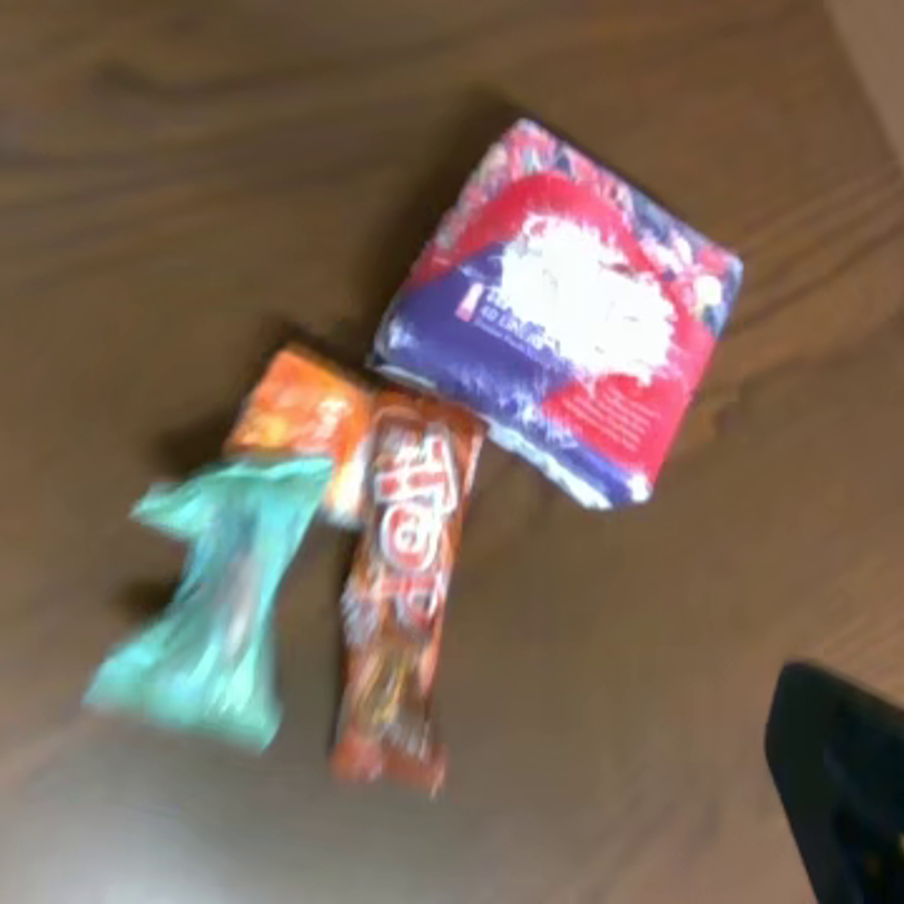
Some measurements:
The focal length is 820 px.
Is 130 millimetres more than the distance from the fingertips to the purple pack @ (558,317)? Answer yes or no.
no
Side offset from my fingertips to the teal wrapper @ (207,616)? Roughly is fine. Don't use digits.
left: fifty-three millimetres
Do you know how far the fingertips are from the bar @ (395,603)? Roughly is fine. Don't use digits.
two hundred sixty-three millimetres
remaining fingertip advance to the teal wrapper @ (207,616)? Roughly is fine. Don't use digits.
two hundred millimetres
